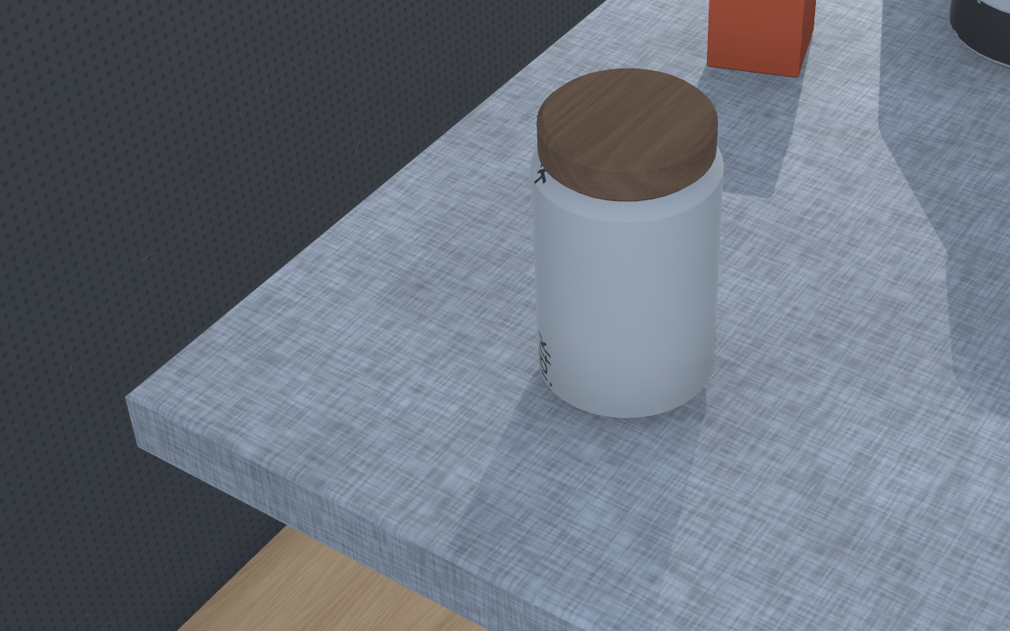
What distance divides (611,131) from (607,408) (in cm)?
10.5

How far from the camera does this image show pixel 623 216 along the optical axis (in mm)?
561

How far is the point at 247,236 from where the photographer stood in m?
1.279

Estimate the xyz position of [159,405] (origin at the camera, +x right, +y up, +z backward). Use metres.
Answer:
(-0.126, -0.033, -0.640)

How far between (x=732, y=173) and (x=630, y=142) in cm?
18.3

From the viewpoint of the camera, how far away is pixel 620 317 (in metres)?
0.587

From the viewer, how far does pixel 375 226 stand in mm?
717

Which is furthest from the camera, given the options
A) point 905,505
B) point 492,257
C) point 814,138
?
point 814,138

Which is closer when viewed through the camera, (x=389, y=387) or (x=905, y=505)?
(x=905, y=505)

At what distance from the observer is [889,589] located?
56.0cm

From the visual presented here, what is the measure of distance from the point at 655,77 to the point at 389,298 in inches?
6.01

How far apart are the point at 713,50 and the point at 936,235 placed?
14.9 cm

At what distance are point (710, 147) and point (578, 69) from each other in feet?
0.806

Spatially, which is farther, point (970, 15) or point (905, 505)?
point (970, 15)

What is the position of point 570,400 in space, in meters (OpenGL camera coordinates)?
(0.023, -0.030, -0.622)

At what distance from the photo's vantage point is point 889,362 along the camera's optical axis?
2.105 ft

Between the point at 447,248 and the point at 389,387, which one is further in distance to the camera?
the point at 447,248

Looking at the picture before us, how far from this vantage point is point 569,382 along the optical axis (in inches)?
24.27

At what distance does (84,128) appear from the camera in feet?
3.605

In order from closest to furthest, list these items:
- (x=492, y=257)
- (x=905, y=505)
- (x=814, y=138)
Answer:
(x=905, y=505), (x=492, y=257), (x=814, y=138)

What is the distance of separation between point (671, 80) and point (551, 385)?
0.119 m

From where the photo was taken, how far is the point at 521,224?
71.4 cm

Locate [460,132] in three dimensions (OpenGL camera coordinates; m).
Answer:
(-0.019, 0.080, -0.766)
